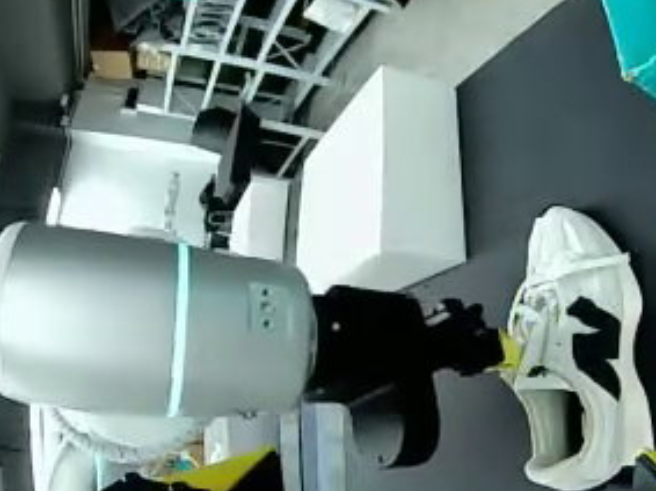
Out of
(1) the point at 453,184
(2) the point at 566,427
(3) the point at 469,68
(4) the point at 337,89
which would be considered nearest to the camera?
(2) the point at 566,427

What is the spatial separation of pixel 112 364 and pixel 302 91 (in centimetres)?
465.6

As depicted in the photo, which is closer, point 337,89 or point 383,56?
point 383,56

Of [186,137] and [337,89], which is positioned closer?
[337,89]

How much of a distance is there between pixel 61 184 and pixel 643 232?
5.313 meters

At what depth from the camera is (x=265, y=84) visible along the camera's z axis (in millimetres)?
4880

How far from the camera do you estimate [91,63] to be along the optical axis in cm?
474.2

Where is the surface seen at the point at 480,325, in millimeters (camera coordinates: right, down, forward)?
(113, 60, 347)

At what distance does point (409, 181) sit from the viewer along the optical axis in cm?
67.5

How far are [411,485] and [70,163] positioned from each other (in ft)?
16.709

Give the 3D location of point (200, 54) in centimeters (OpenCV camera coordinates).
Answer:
(-117.0, -161.7, 389.4)

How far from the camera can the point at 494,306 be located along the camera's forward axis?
60.5cm

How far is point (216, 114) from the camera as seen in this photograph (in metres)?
4.703

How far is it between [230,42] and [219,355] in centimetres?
447.2

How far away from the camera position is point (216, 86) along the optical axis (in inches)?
193.10

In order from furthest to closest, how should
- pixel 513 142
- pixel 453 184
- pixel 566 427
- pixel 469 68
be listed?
pixel 469 68, pixel 453 184, pixel 513 142, pixel 566 427

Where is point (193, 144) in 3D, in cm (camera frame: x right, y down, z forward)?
(-140.1, -101.2, 477.8)

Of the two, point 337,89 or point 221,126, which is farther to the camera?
point 221,126

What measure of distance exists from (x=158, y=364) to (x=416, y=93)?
617mm

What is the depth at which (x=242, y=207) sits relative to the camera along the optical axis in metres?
1.896

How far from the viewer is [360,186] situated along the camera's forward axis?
2.384ft

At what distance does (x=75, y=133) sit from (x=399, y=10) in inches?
142.13

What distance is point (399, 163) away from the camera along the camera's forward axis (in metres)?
0.677
